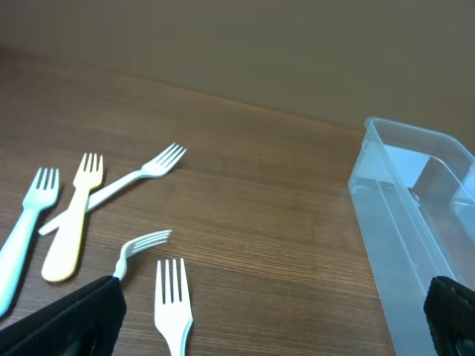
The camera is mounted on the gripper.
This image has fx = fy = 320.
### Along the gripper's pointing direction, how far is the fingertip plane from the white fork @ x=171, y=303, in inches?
It's 4.3 inches.

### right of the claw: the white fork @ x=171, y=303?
no

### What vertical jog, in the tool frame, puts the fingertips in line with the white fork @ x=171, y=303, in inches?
Shift 4.9 inches down.

